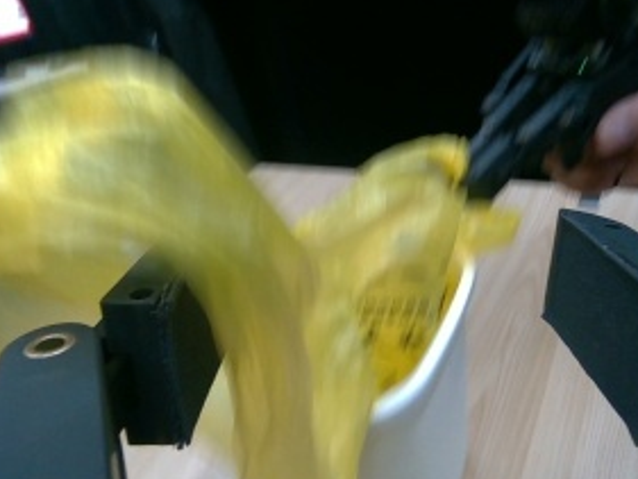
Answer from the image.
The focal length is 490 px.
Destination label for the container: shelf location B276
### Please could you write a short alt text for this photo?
A blurry close-up of yellow plastic being handled at a white container, with dark gripper parts in view.

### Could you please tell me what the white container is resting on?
A light wood-grain surface

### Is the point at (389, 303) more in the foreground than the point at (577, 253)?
no

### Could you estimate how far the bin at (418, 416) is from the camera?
196 millimeters

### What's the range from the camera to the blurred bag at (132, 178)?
83 millimeters

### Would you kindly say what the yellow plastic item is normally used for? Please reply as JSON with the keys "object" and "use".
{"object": "yellow plastic bag", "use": "holding or carrying things, or lining a container"}

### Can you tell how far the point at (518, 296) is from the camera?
434 millimeters

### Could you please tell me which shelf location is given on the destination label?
The shelf location given is B276.

